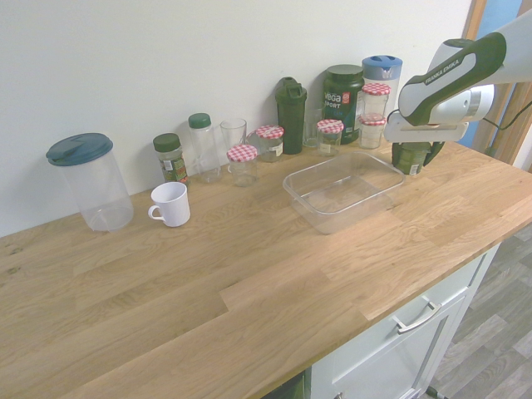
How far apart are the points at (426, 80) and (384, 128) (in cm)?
25.0
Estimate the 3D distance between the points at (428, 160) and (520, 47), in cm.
48.0
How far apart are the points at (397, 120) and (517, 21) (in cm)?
35.1
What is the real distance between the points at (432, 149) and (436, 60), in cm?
26.3
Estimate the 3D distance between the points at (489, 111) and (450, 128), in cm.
17.7
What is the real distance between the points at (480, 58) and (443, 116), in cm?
17.0
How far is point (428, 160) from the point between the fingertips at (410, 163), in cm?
4.8
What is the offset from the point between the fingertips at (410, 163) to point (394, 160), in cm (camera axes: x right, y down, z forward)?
-5.2, -0.5, -1.6
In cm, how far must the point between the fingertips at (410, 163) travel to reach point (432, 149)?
7.2
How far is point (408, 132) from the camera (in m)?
0.820
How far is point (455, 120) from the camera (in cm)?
65.3
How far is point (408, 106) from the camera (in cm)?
64.4
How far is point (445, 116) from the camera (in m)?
0.639
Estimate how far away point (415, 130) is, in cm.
81.6
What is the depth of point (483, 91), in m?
0.617
